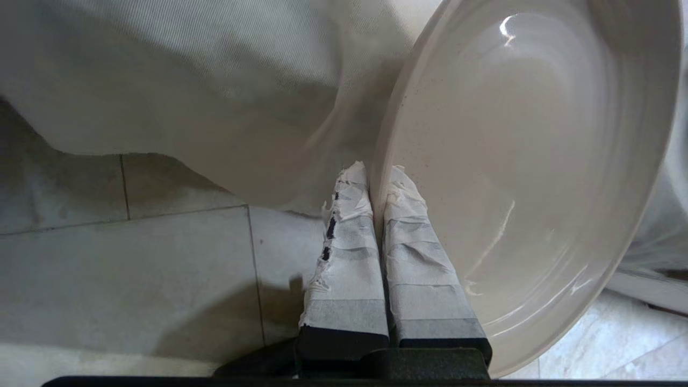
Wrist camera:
- What's the distance from my viewpoint to point column 667, row 338?
- 1198 millimeters
- What's the distance from my viewpoint to the plate at column 527, row 160?
- 191 millimeters
- What's the distance from my viewpoint to point column 55, row 69?
- 184 millimeters
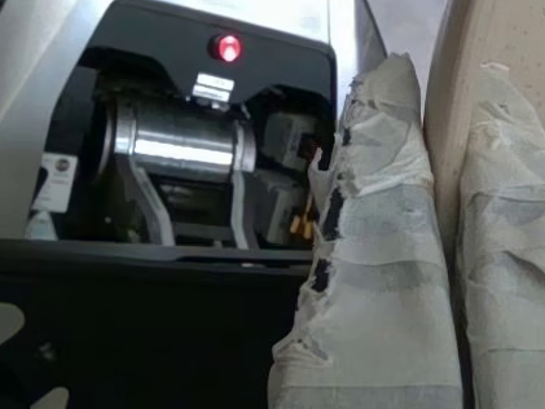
- What's the distance from my viewpoint to point column 316, row 40?
- 915 millimeters
- What's the distance from my viewpoint to point column 284, row 131?
- 1037 millimeters
- What's the distance from my viewpoint to point column 185, row 163?
- 954 millimeters
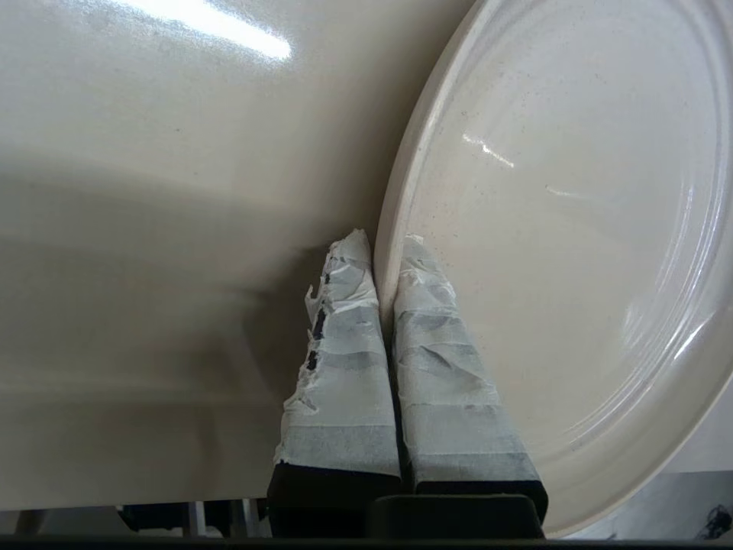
- What's the distance from my viewpoint to point column 128, row 326?
- 133 millimeters
- What's the distance from my viewpoint to point column 170, row 137?
- 135 millimeters
- What's the distance from my viewpoint to point column 129, row 92?
- 133 millimeters
